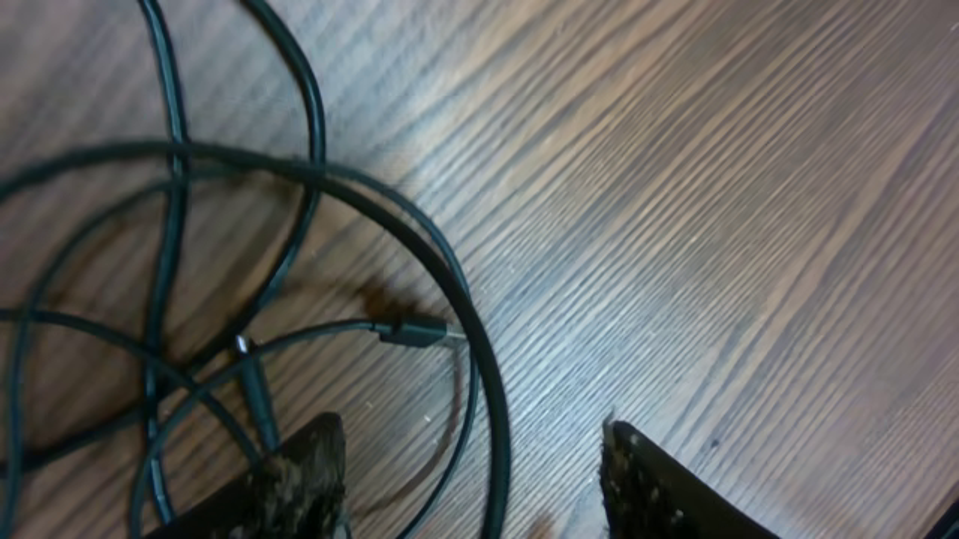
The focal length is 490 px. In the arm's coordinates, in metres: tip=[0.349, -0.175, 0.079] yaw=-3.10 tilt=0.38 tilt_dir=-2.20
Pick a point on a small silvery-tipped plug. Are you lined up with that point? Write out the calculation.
Small silvery-tipped plug: pixel (427, 333)
Spot straight below the gripper: (423, 329)
Gap right in the image ≈ 0.001 m
Gap up in the image ≈ -0.002 m
Image right, in the arm's axes = (cos(yaw), sin(yaw)) = (cos(-3.10), sin(-3.10)) = (-0.999, -0.042)
Image up, in the arm's axes = (-sin(yaw), cos(yaw)) = (0.042, -0.999)
Move = gap right × image right + gap up × image up = 0.001 × (-0.999, -0.042) + (-0.002) × (0.042, -0.999) = (-0.001, 0.002) m
Goal = tip + move = (0.349, -0.175) + (-0.001, 0.002) = (0.348, -0.173) m
Length of the move = √((-0.001)² + 0.002²) = 0.002 m
Lined up (within 0.02 m)? 0.002 < 0.02, so yes
